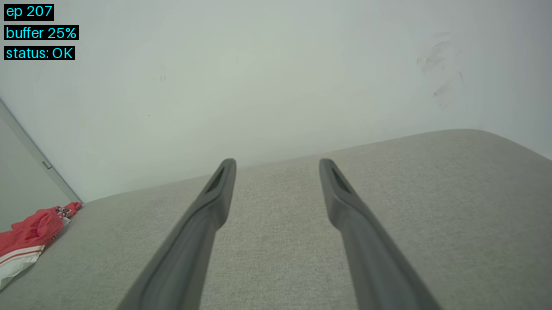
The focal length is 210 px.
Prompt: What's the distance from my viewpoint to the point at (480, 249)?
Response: 20.1 centimetres.

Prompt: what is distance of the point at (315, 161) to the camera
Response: 44.7 centimetres.

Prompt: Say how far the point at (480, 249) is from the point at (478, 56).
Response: 55.4 centimetres.

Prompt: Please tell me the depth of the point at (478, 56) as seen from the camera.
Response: 50.5 centimetres.

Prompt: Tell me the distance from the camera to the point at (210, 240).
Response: 7.7 centimetres.

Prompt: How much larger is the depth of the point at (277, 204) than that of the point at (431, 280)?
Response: 15.2 centimetres.

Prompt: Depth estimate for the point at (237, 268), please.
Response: 25.6 centimetres.

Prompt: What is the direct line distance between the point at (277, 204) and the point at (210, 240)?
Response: 27.2 centimetres.

